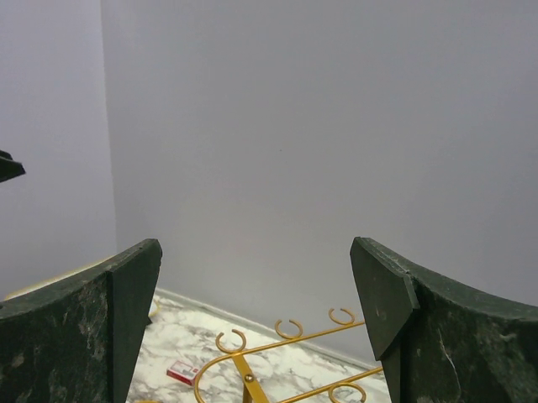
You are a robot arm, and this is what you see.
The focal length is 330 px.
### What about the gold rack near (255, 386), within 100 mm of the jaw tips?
No.

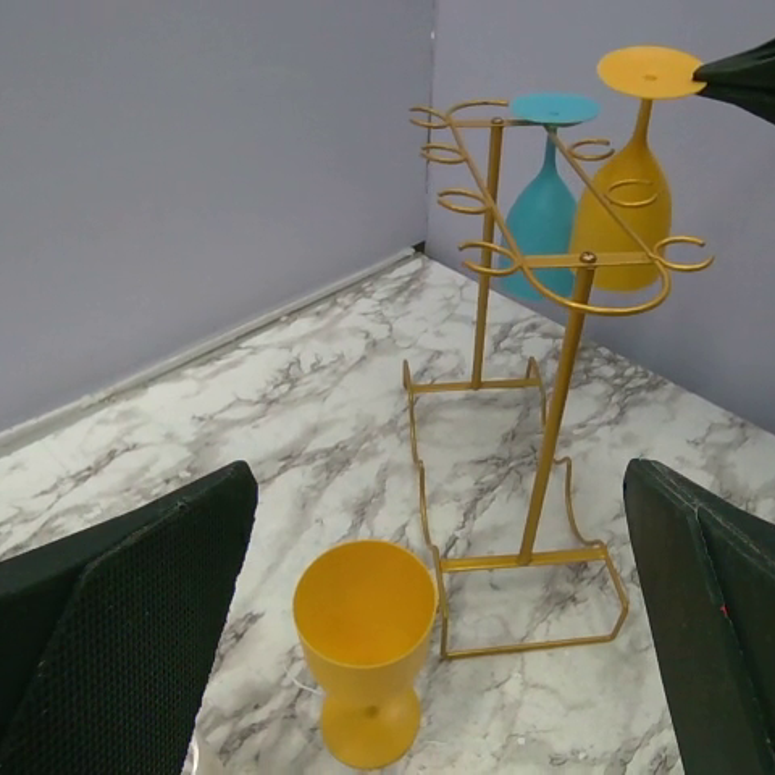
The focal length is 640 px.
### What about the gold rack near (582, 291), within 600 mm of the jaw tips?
Yes.

